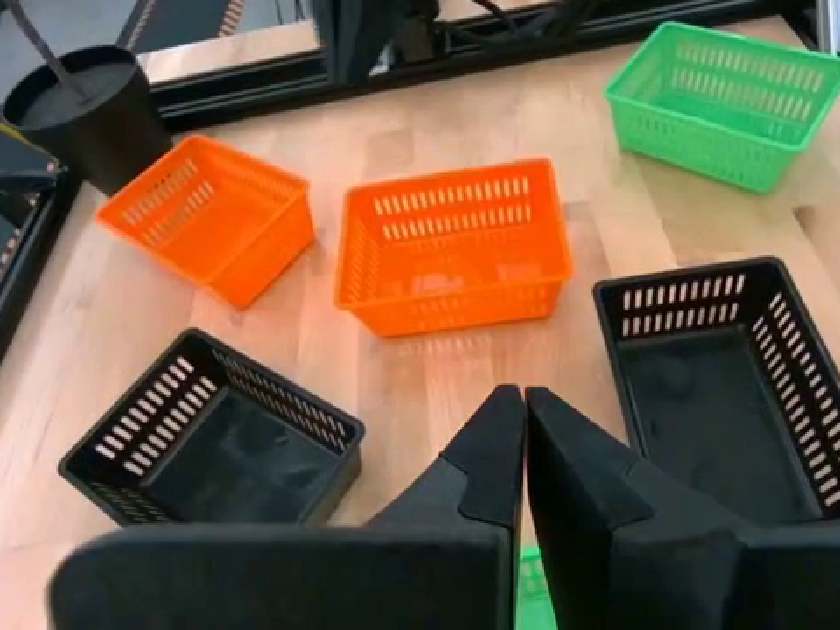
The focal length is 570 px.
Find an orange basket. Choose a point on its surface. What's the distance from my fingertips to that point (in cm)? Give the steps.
Where the fingertips would meet: at (524, 419), depth: about 11.0 cm
Orange basket: at (212, 210), depth: about 51.6 cm
Ahead = object depth - fingertip depth = 51.6 - 11.0 = 40.6 cm
Right of the fingertips: about -24.7 cm
Down from the fingertips: about -11.9 cm
Straight-line distance = sqrt(ahead^2 + right^2 + down^2) = sqrt(40.6^2 + (-24.7)^2 + (-11.9)^2) = 49.0 cm
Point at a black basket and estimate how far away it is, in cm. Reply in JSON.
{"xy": [216, 447], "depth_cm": 38.0}
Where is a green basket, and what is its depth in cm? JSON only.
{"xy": [721, 97], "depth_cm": 49.1}
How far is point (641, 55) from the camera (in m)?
0.474
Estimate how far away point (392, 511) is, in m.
0.062
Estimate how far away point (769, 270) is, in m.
0.334
